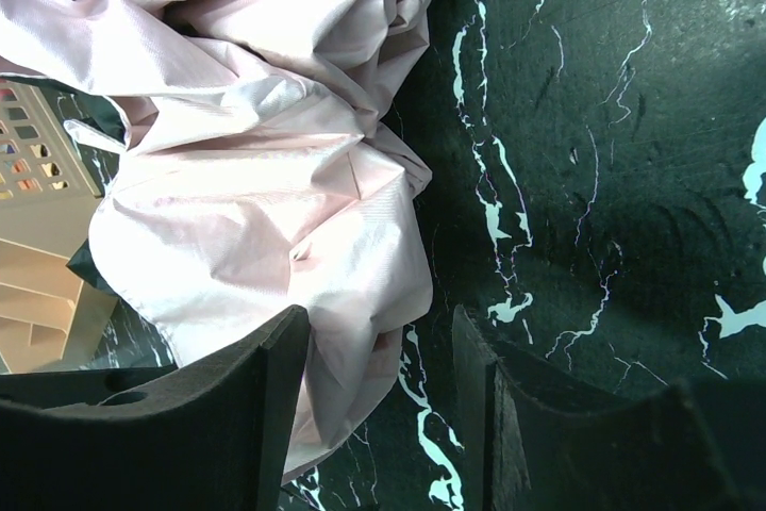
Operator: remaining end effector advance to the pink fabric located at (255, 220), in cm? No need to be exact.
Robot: 3 cm
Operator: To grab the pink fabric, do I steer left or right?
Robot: left
